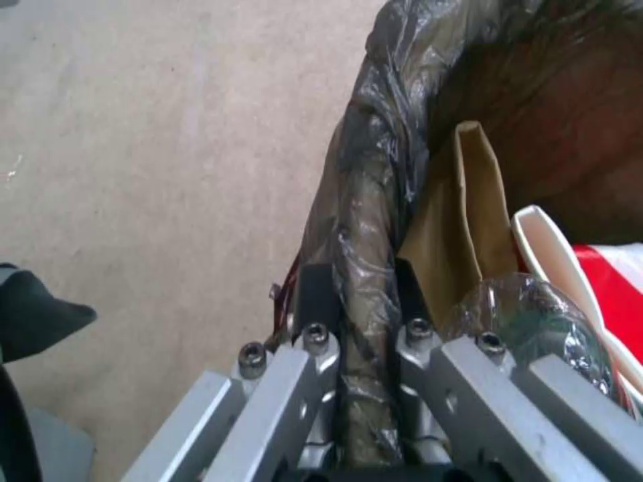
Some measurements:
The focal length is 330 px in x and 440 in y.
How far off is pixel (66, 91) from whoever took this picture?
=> 82.0 cm
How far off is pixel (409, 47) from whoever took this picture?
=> 14.6 cm
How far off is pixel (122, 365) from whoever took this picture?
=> 50.3 cm
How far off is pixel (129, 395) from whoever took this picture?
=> 48.3 cm
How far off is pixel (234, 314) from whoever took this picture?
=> 53.4 cm
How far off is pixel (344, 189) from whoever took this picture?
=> 13.0 cm
